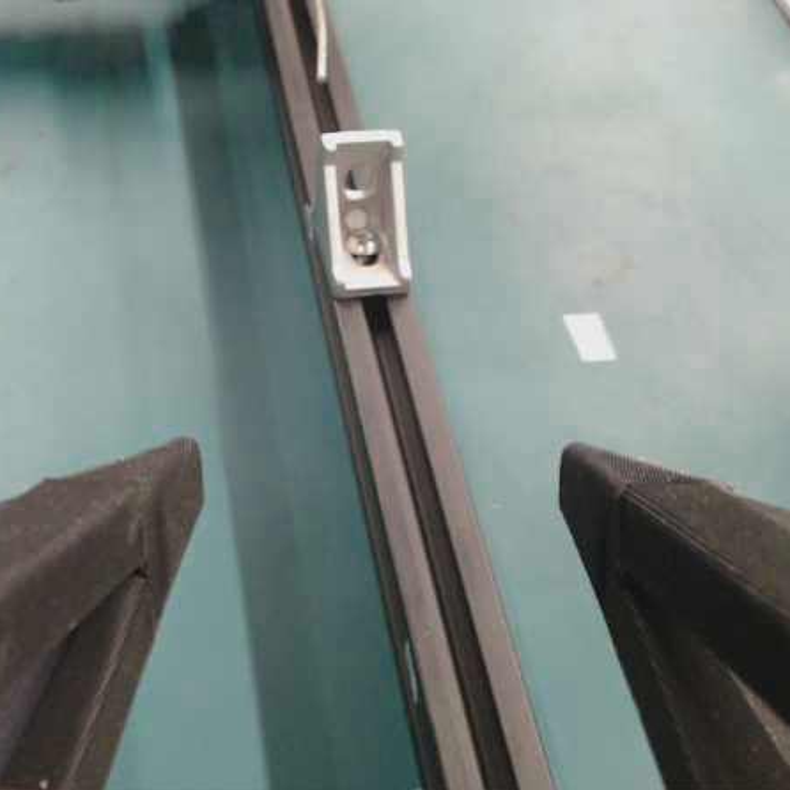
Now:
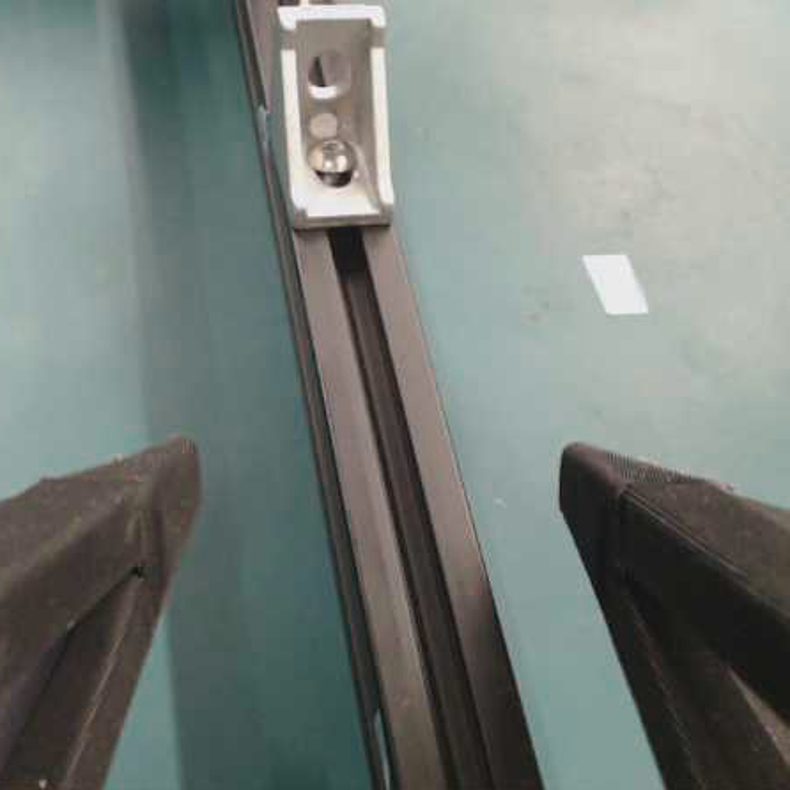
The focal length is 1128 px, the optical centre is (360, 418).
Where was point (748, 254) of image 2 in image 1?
[699, 311]
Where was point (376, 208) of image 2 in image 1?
[397, 281]
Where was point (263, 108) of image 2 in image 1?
[307, 206]
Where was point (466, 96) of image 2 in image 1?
[467, 188]
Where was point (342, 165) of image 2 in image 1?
[371, 249]
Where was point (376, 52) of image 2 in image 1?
[395, 164]
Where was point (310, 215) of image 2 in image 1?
[348, 287]
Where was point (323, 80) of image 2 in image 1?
[355, 186]
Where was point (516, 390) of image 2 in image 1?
[511, 423]
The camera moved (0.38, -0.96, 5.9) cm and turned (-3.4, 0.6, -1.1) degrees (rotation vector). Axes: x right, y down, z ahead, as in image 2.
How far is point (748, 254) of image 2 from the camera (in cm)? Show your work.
Same point in image 1: (699, 311)
Lens distortion: small
Corrected for the turn = (699, 311) rotated by (3.4, -0.6, 1.1) degrees = (691, 250)
Parallax in x = 691 − 748 = -57 px
Pixels from centre = 691 − 360 = 331 px
Depth = (focal length × move right − pixels from centre × move ahead) / parallax = (1128 × 0.38 − 331 × 5.9) / (-57) = (428.64 − 1952.9) / (-57) = -1524.26 / (-57) = 26.7 cm
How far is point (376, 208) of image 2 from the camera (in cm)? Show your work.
Same point in image 1: (397, 281)
Lens distortion: small
Corrected for the turn = (397, 281) rotated by (3.4, -0.6, 1.1) degrees = (389, 213)
Parallax in x = 389 − 376 = 13 px
Pixels from centre = 389 − 360 = 29 px
Depth = (focal length × move right − pixels from centre × move ahead) / parallax = (1128 × 0.38 − 29 × 5.9) / 13 = (428.64 − 171.1) / 13 = 257.54 / 13 = 19.8 cm
